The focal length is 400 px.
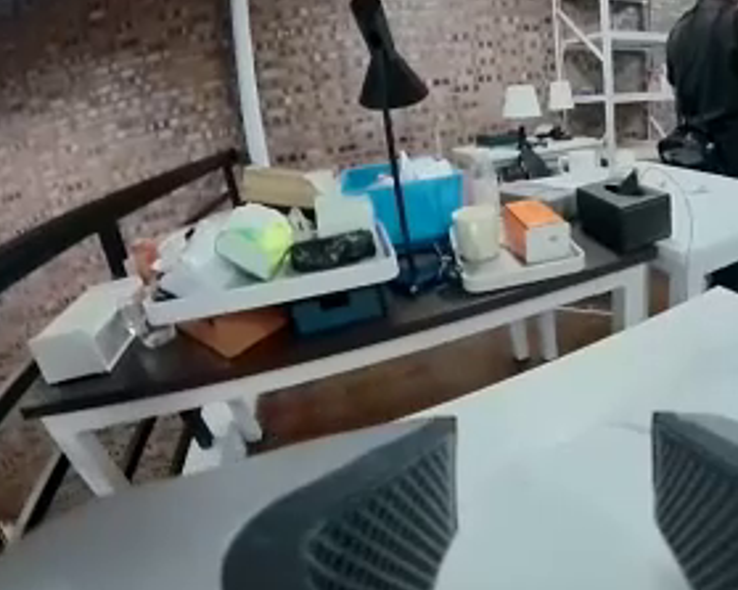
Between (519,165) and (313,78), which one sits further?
(313,78)

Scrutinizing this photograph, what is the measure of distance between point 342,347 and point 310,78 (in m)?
2.328

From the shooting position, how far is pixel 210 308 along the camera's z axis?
614 millimetres

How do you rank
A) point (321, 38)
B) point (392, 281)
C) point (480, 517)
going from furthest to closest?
1. point (321, 38)
2. point (392, 281)
3. point (480, 517)

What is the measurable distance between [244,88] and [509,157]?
5.336 feet

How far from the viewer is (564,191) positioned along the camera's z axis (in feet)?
2.832

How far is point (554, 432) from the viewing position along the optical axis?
35.0 centimetres

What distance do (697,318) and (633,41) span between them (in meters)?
2.672

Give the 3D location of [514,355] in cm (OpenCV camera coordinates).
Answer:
(59.2, 27.3, 163.5)

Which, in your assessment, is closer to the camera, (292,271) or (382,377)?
(292,271)

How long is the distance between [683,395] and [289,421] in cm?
158.3

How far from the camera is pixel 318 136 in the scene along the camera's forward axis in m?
2.592

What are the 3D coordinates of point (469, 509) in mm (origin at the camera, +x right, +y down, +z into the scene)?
(69, 177, 314)

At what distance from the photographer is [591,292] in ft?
2.151

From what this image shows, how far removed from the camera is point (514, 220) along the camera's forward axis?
715mm

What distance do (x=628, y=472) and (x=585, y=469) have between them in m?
0.036

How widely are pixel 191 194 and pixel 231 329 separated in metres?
2.369

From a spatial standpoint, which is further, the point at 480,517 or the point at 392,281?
the point at 392,281

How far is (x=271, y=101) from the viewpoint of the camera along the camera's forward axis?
8.221 ft

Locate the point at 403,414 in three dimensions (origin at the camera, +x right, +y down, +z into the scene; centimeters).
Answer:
(11.6, 45.9, 158.8)

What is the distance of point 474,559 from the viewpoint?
0.897ft

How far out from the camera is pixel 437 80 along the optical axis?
2.468 meters

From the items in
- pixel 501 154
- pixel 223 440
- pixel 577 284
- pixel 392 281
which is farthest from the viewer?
pixel 501 154
